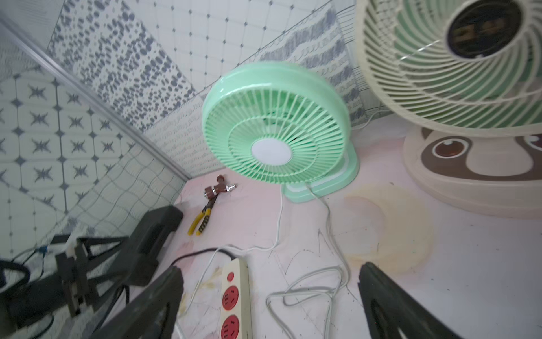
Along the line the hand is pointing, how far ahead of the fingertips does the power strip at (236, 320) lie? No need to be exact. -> 12 centimeters or so.
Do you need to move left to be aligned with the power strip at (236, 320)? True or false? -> true
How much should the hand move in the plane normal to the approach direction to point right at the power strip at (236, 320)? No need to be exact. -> It's 6 centimeters left and 27 centimeters down in the gripper's frame.
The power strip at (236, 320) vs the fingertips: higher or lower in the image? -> The power strip at (236, 320) is lower in the image.
